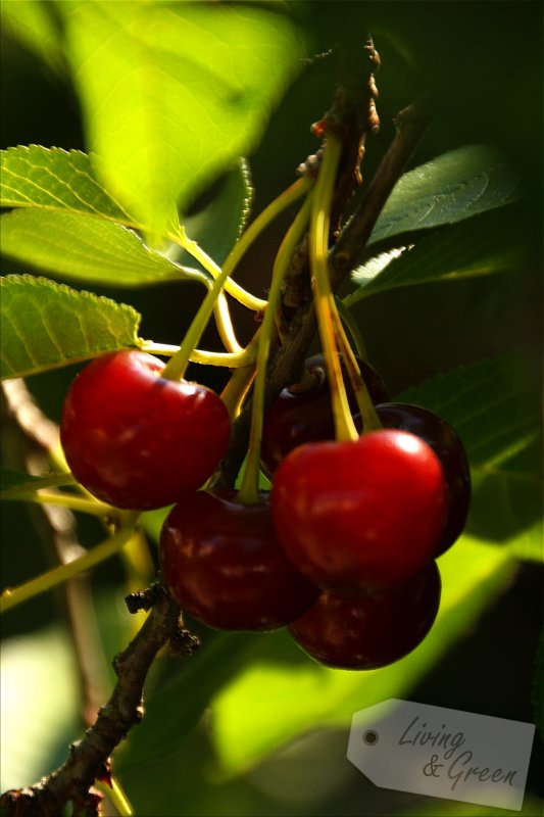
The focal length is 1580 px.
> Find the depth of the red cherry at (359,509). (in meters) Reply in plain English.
In camera coordinates, the red cherry at (359,509) has a depth of 0.185m.
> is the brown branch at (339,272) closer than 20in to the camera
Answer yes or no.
Yes.
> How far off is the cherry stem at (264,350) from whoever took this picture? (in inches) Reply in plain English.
The cherry stem at (264,350) lies at roughly 8.3in from the camera.
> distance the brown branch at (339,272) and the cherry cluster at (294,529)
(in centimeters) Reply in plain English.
In the real scene, the brown branch at (339,272) and the cherry cluster at (294,529) are separated by 4.2cm, point to point.
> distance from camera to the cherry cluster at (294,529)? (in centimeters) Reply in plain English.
In this image, the depth of the cherry cluster at (294,529) is roughly 18.9cm.
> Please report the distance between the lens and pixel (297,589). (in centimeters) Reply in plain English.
Seen from the camera, pixel (297,589) lies at a depth of 20.7cm.
